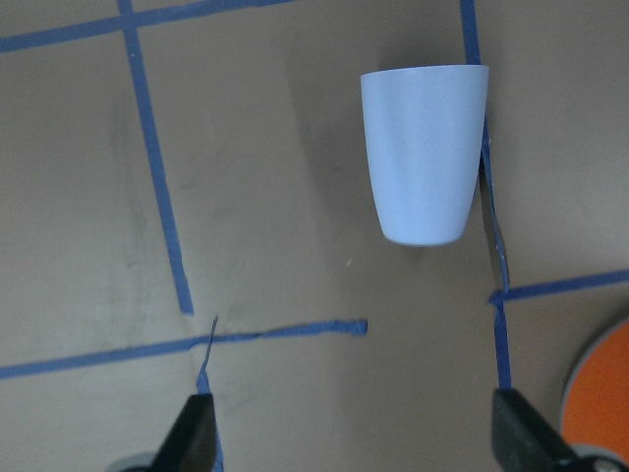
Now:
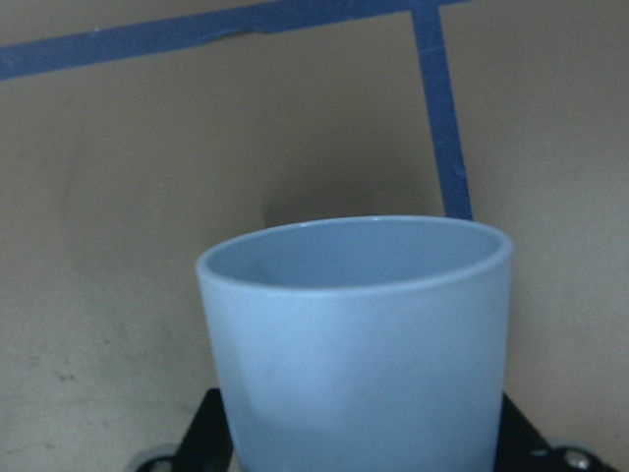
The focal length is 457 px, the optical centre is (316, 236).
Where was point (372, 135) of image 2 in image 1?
[433, 37]
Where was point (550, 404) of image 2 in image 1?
[520, 188]
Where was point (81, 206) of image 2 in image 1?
[293, 68]
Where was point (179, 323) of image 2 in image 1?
[333, 128]
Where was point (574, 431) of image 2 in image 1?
[532, 204]
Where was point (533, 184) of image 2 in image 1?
[516, 66]
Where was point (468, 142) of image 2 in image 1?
[482, 43]
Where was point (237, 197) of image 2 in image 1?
[365, 66]
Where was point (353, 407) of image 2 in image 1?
[420, 121]
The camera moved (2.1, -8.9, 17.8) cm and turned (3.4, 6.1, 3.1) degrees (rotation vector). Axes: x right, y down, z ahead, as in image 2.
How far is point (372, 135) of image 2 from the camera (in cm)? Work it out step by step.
Same point in image 1: (433, 37)
Lens distortion: small
Corrected for the turn = (433, 37) rotated by (-3.4, -6.1, -3.1) degrees = (371, 68)
Parallax in y = 68 − 135 = -67 px
Pixels from centre = 68 − 236 = -168 px
Depth = (focal length × move down − pixels from centre × move ahead) ÷ parallax = (457 × (-8.9) − (-168) × 17.8) ÷ (-67) = (-4067.3 − (-2990.4)) ÷ (-67) = -1076.9 ÷ (-67) = 16.1 cm
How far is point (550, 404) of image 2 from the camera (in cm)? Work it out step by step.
Same point in image 1: (520, 188)
Lens distortion: small
Corrected for the turn = (520, 188) rotated by (-3.4, -6.1, -3.1) degrees = (461, 207)
Parallax in y = 207 − 404 = -197 px
Pixels from centre = 207 − 236 = -29 px
Depth = (focal length × move down − pixels from centre × move ahead) ÷ parallax = (457 × (-8.9) − (-29) × 17.8) ÷ (-197) = (-4067.3 − (-516.2)) ÷ (-197) = -3551.1 ÷ (-197) = 18.0 cm
